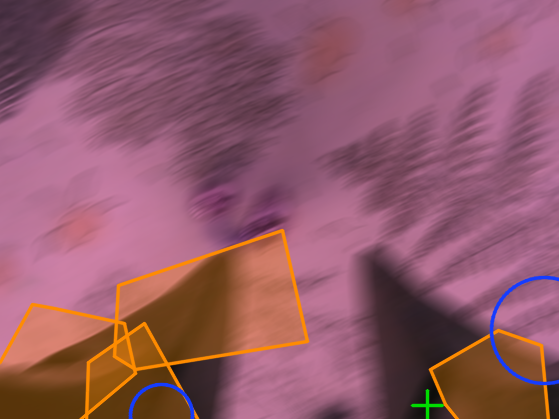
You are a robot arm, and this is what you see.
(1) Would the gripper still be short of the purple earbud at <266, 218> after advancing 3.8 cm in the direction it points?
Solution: Nope.
